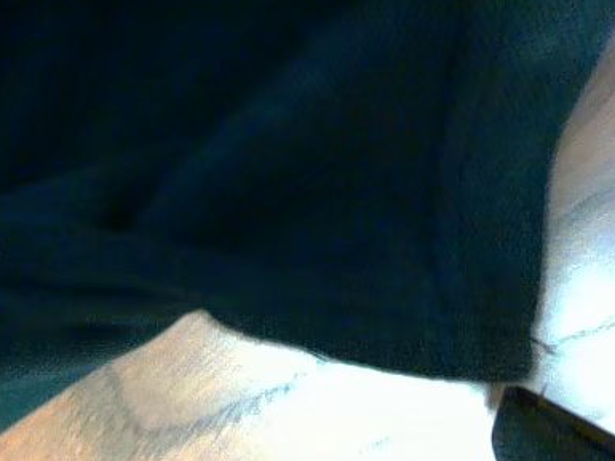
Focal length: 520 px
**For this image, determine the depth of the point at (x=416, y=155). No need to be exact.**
The depth is 0.09 meters.

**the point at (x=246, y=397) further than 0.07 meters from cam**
yes

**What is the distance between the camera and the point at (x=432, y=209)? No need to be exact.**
0.10 meters, roughly.

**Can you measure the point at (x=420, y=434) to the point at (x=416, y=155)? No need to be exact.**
About 0.06 meters apart.

